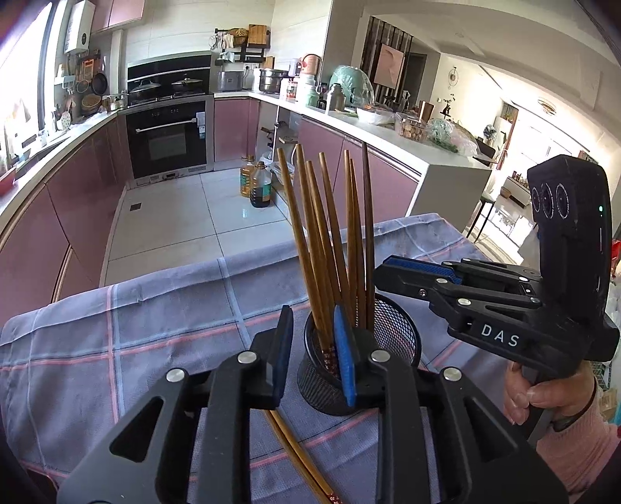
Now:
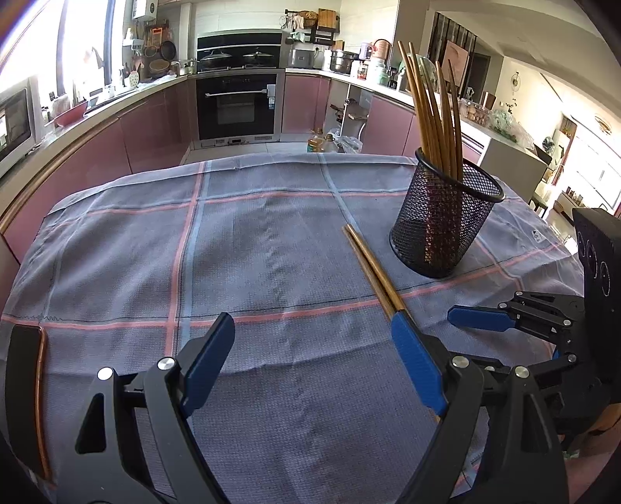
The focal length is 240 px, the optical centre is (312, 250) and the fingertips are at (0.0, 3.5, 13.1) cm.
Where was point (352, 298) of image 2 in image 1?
[263, 455]
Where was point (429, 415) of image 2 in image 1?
out of view
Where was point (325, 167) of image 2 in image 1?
[228, 282]
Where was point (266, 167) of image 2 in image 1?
[167, 297]
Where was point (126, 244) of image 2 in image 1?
[74, 404]
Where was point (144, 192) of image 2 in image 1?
[68, 335]
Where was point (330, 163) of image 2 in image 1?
[233, 275]
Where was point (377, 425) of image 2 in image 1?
out of view
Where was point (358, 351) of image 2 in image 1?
[274, 496]
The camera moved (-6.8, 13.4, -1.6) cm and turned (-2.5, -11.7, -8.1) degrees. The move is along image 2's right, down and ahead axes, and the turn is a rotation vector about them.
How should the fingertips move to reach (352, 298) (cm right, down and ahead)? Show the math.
Match in image 1: (263, 455)
Lens distortion: too large to triangulate
Estimated depth ≈ 18.4 cm
Right of the camera ≈ 3.2 cm
Down from the camera ≈ 3.8 cm
Offset = (right, down, depth) - fingertips = (3.2, 3.8, 18.4) - (0.0, 3.5, 13.1) = (3.2, 0.3, 5.3) cm
Is that point where the fingertips would close? no
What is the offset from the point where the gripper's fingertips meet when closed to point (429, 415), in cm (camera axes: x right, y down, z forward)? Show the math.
Match in image 1: out of view, so can't triangulate
Estimated depth ≈ 11.7 cm
Right of the camera ≈ 7.8 cm
Down from the camera ≈ 11.0 cm
Offset = (right, down, depth) - fingertips = (7.8, 11.0, 11.7) - (0.0, 3.5, 13.1) = (7.8, 7.5, -1.4) cm
Is that point where the fingertips would close? no
